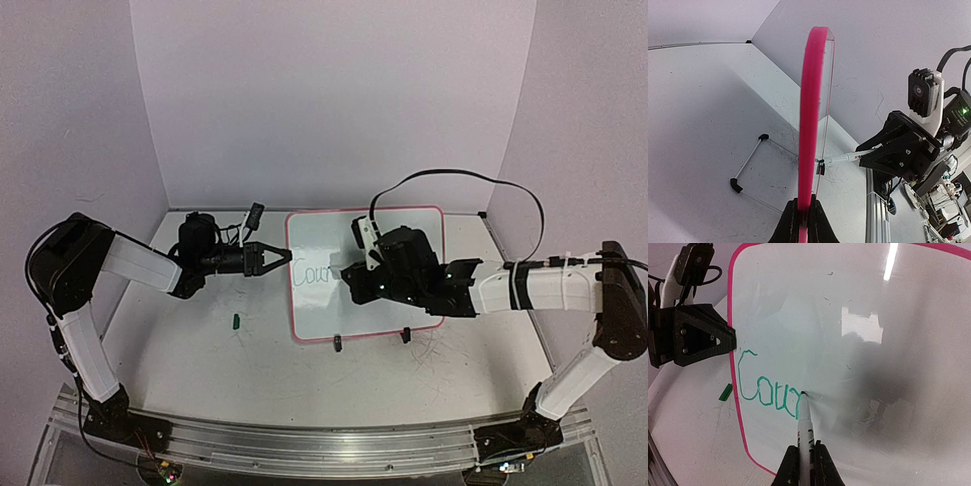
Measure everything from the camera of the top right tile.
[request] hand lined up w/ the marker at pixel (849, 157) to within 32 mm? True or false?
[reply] false
